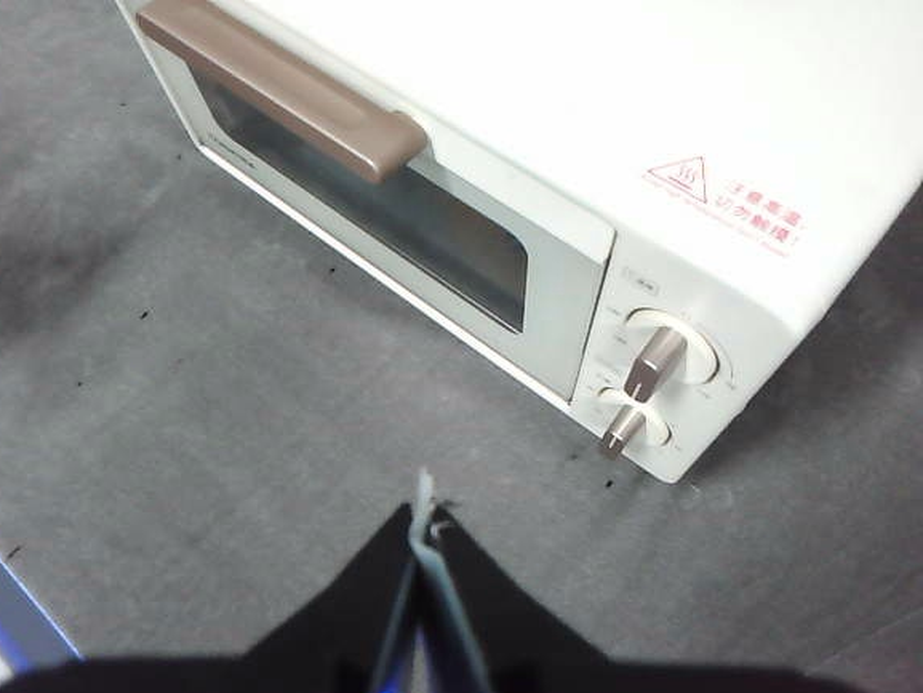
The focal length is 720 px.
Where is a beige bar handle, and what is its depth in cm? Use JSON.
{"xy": [373, 140], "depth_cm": 25.4}
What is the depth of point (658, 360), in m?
0.25
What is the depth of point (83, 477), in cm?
41.8
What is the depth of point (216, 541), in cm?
39.8
